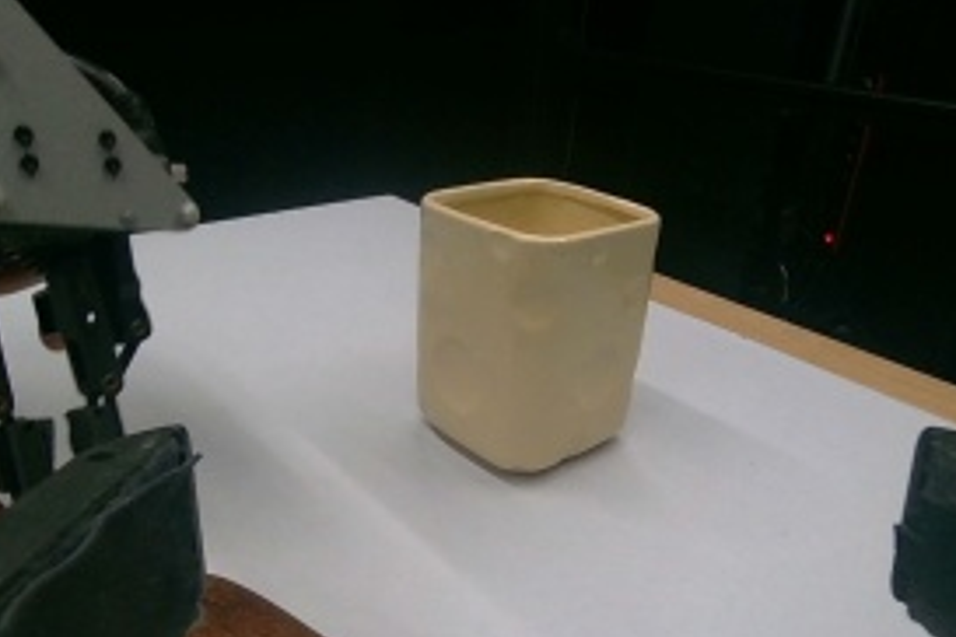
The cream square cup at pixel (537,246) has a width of 10 centimetres.
